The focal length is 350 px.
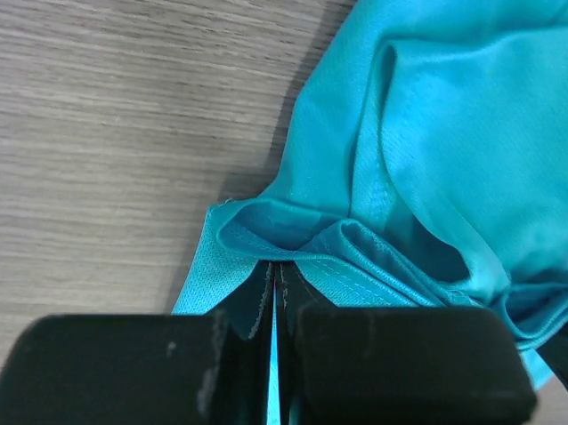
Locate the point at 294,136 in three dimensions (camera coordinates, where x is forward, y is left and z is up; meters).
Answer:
(0.128, -0.004, 0.028)

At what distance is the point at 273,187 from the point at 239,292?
5.2 cm

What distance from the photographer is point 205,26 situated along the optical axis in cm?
11.5

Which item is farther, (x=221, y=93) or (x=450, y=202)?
(x=450, y=202)

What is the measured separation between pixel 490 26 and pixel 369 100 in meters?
0.047

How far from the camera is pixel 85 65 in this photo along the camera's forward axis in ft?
0.379

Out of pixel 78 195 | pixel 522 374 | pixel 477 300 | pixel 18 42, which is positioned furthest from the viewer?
pixel 477 300

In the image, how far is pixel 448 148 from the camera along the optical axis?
136mm

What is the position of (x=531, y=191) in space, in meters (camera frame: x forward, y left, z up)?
(0.147, -0.106, 0.009)

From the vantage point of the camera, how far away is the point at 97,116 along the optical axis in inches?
4.86

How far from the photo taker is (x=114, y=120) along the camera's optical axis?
12.5cm

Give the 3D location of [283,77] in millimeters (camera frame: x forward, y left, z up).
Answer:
(125, 0, 48)

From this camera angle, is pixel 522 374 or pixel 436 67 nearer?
pixel 522 374

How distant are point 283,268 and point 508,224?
0.104 m

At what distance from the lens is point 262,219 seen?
14.2cm

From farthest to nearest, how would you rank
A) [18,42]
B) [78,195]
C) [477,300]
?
[477,300] → [78,195] → [18,42]

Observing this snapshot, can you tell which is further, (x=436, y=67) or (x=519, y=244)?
(x=519, y=244)

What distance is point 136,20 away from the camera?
0.365 ft

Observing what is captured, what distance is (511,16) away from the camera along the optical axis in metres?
0.118

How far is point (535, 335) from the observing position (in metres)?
0.169

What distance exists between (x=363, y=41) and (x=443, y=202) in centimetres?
7.3

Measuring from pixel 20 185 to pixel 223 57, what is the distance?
0.091m

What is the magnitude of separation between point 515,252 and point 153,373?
174 millimetres
